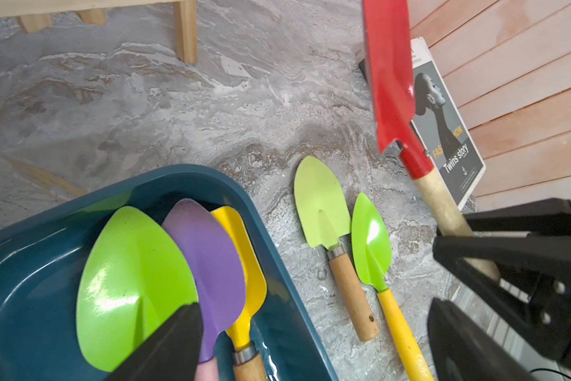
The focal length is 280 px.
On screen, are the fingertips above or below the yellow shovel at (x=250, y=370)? above
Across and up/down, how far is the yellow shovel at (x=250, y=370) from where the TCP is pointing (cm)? left 5.0 cm and down 14.5 cm
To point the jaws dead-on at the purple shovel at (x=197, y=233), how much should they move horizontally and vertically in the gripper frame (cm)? left 8.9 cm and down 5.6 cm
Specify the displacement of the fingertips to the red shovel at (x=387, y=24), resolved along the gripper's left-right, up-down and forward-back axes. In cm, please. right 4.1 cm, up 7.9 cm and forward 11.1 cm
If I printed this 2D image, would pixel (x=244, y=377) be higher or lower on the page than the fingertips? lower
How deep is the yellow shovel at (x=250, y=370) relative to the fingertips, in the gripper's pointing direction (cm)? 5.7 cm
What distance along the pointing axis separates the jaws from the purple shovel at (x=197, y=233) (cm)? 10.0 cm
